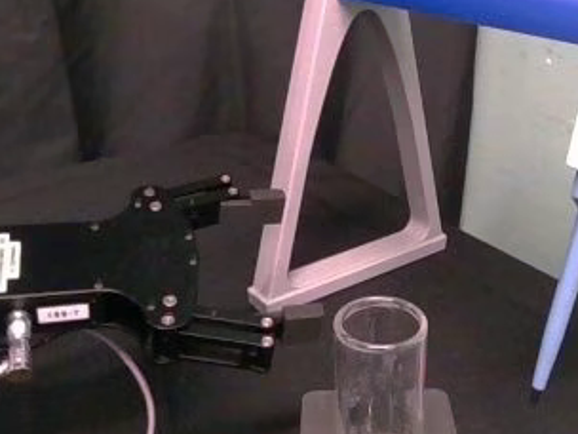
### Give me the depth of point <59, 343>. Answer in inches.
About 19.1 inches.

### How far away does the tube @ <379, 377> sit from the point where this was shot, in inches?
About 5.4 inches.

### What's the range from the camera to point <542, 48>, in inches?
About 33.0 inches.

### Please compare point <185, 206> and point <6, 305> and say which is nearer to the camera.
Point <6, 305>.

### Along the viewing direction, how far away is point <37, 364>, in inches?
About 18.4 inches.

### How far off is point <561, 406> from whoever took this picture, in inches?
About 16.7 inches.

